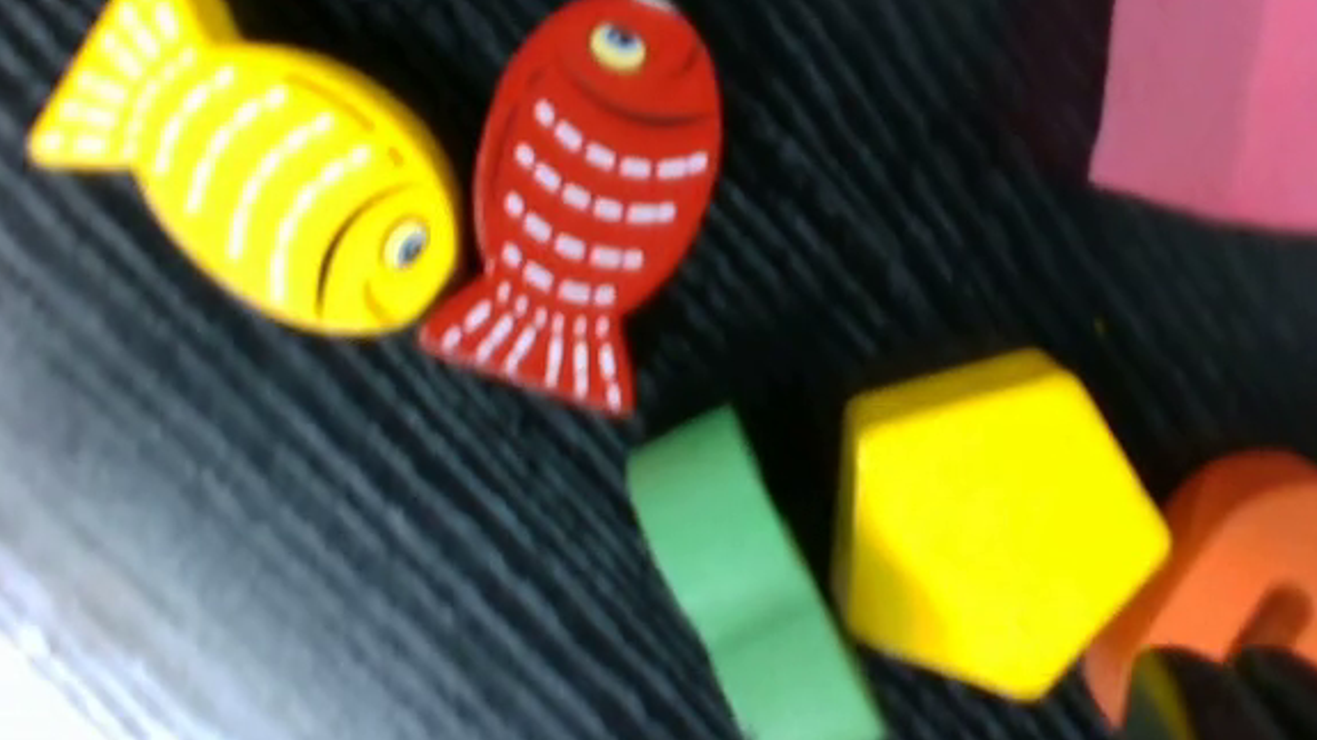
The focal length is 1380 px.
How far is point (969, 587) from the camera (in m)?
0.145
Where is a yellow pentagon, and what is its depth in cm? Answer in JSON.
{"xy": [983, 523], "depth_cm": 14.3}
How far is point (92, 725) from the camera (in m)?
0.161
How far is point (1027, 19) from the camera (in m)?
0.148
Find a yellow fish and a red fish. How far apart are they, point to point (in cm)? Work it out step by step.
Yellow fish: at (250, 170), depth ≈ 13.5 cm
Red fish: at (578, 202), depth ≈ 13.8 cm
Gap in the image plane ≈ 3.2 cm
Depth gap = 13.8 − 13.5 = 0.3 cm
Distance = √(gap in the image plane² + depth gap²) = √(3.2² + 0.3²) = 3.2 cm
